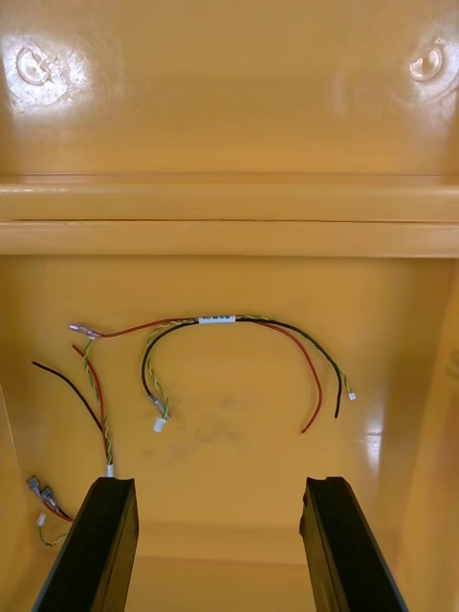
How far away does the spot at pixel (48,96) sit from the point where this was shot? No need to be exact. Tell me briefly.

The camera is separated from the spot at pixel (48,96) by 21 centimeters.

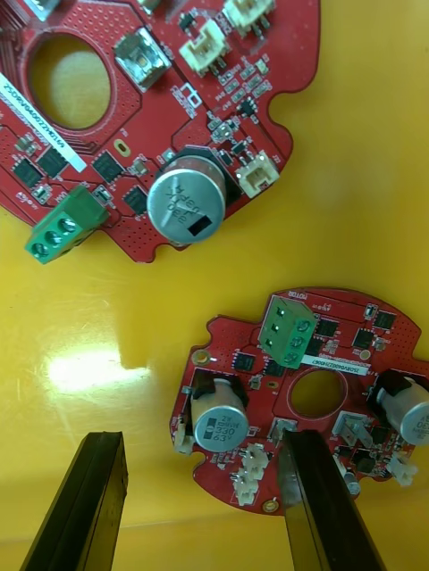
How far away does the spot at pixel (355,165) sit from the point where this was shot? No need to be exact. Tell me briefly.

The camera is separated from the spot at pixel (355,165) by 9 centimeters.

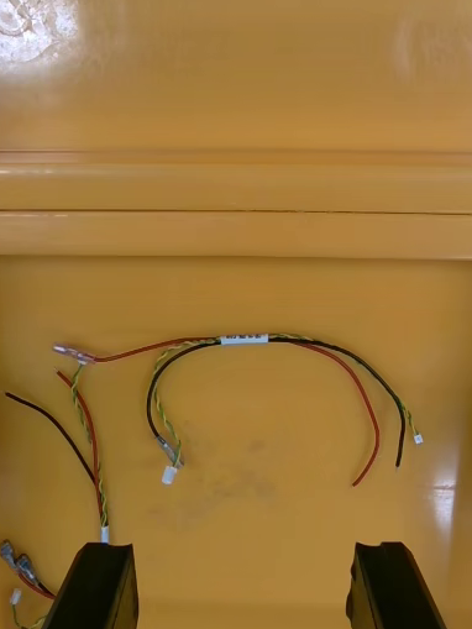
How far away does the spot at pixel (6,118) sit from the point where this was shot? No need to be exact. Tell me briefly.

The camera is separated from the spot at pixel (6,118) by 22 centimeters.

